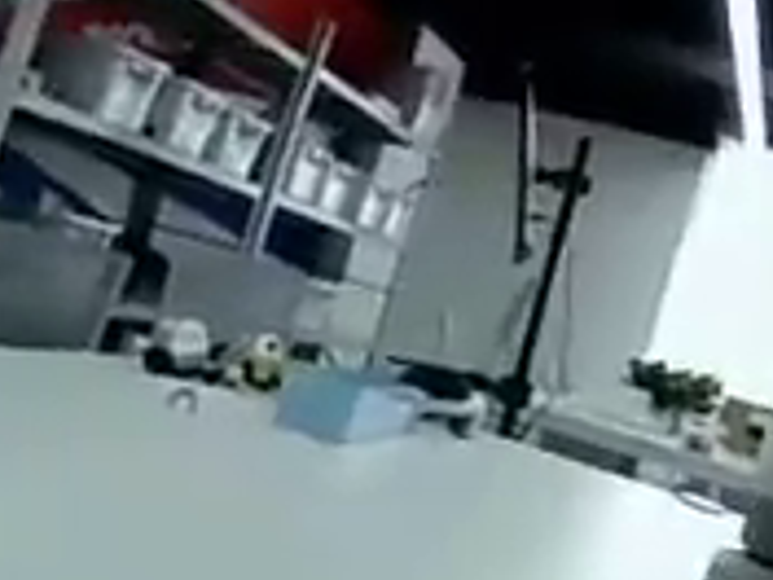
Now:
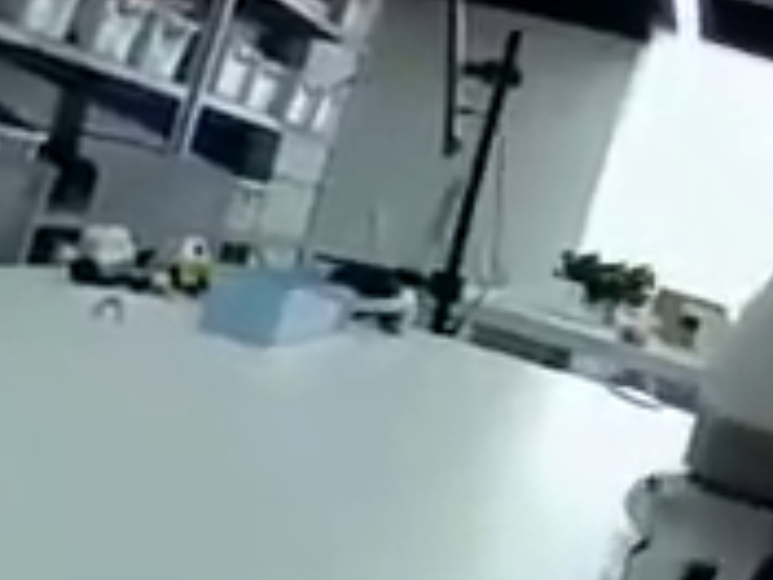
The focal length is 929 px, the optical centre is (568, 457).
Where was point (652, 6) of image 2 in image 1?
[718, 113]
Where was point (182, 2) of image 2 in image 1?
[257, 102]
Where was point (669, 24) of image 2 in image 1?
[735, 131]
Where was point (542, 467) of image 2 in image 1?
[604, 567]
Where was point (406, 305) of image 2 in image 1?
[474, 408]
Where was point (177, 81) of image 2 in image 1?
[251, 179]
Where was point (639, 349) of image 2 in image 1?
[704, 457]
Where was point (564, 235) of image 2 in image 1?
[632, 342]
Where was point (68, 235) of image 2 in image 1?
[140, 326]
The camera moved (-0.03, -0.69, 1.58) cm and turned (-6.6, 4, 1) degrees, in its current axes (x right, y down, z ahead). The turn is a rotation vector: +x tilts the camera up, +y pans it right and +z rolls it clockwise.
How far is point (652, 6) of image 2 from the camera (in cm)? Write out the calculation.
Match in image 1: (718, 113)
Lens distortion: too large to triangulate
Depth by eye ≈ 514.9 cm
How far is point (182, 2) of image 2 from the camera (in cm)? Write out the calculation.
Match in image 1: (257, 102)
Lens distortion: too large to triangulate
Depth by eye ≈ 315.1 cm
